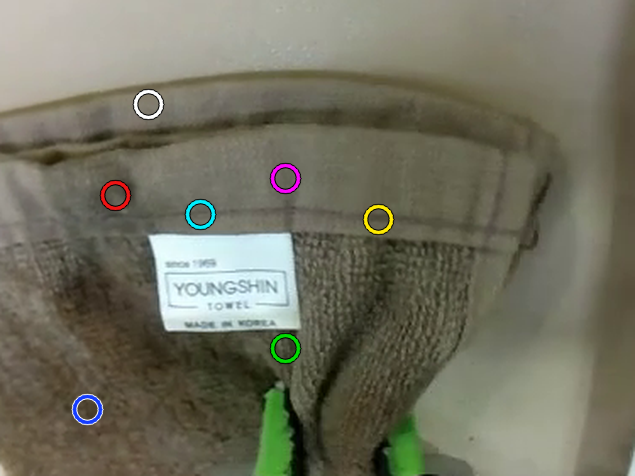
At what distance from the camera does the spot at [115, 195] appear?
Roughly 12.0 centimetres
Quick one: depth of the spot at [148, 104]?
Roughly 12.2 centimetres
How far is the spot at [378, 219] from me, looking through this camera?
Roughly 11.6 centimetres
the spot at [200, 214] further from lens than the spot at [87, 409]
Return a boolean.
False
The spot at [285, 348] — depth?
Roughly 12.8 centimetres
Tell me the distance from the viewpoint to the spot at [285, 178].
Roughly 11.5 centimetres
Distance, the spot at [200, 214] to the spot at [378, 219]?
Roughly 3.5 centimetres
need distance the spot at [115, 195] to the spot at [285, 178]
Roughly 3.5 centimetres
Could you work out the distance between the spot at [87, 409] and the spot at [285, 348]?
Roughly 6.4 centimetres
